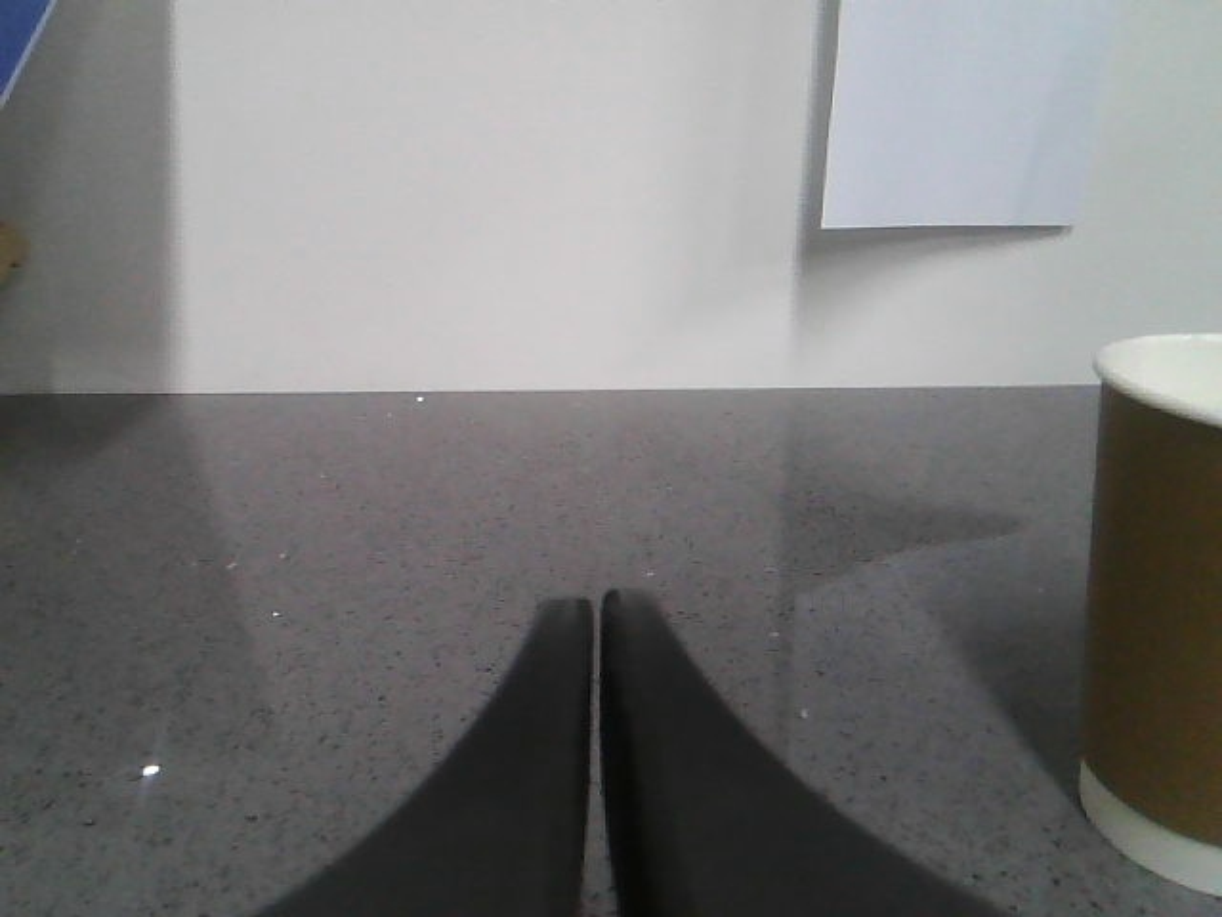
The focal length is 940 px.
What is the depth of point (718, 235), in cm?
63.8
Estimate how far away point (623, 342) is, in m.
0.663
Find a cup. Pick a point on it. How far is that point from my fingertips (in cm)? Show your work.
Where the fingertips would meet: pixel (594, 653), depth ≈ 12.0 cm
Cup: pixel (1152, 705), depth ≈ 24.2 cm
Forward = object depth - fingertip depth = 24.2 - 12.0 = 12.2 cm
Right of the fingertips ≈ 14.2 cm
Down from the fingertips ≈ 4.3 cm
Straight-line distance = √(forward² + right² + down²) = √(12.2² + 14.2² + 4.3²) = 19.2 cm
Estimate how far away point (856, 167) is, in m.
0.571
